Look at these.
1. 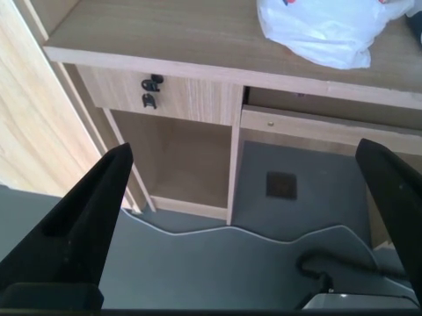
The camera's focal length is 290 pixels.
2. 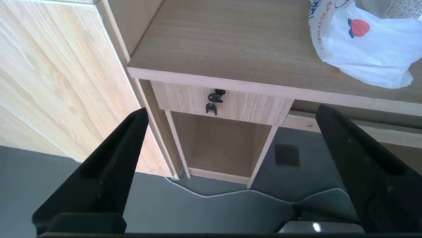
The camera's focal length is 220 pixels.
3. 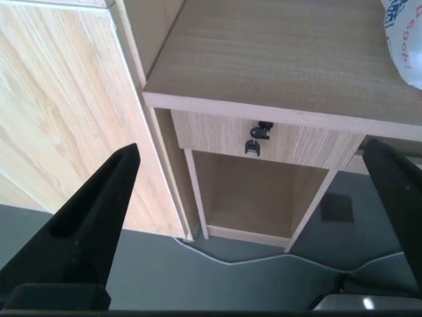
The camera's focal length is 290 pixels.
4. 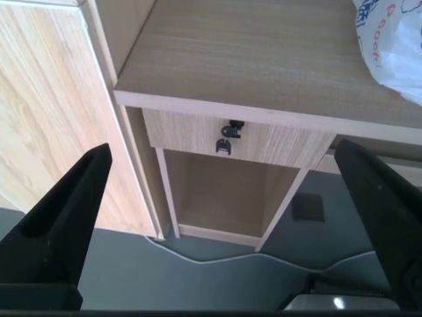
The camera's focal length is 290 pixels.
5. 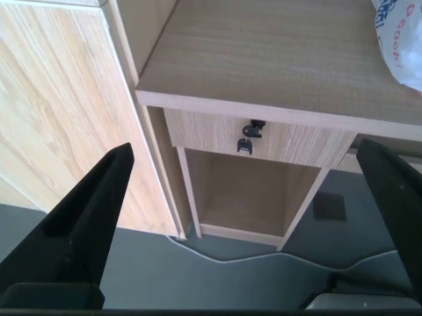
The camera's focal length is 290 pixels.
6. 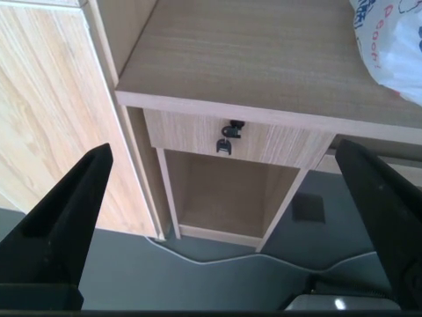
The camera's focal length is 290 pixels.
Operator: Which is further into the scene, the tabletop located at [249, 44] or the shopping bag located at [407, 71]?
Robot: The tabletop
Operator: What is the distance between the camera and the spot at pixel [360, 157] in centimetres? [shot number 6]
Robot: 11.6 cm
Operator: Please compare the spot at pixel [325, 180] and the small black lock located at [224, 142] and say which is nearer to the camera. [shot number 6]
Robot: The small black lock located at [224, 142]
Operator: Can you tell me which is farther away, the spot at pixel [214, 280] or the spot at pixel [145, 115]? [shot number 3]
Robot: The spot at pixel [214, 280]
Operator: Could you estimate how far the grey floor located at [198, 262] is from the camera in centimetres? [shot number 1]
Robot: 88.1 cm
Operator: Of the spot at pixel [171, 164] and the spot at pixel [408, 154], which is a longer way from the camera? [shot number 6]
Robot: The spot at pixel [171, 164]
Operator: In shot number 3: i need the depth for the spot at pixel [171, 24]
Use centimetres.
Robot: 44.6 cm
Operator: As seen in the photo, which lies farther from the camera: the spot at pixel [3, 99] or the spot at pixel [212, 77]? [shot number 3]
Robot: The spot at pixel [3, 99]
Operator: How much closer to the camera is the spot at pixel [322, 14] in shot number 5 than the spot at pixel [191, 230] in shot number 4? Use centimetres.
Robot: 37.8 cm
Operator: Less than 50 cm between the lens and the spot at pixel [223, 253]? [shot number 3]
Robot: No
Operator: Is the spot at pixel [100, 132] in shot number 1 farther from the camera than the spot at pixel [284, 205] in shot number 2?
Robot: No
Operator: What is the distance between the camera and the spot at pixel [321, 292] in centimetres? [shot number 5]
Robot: 82.8 cm
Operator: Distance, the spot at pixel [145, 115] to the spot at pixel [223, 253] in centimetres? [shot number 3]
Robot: 61.1 cm
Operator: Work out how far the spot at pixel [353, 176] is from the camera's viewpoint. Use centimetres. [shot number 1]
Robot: 104.8 cm
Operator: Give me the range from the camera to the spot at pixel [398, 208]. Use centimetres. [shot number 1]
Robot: 9.7 cm
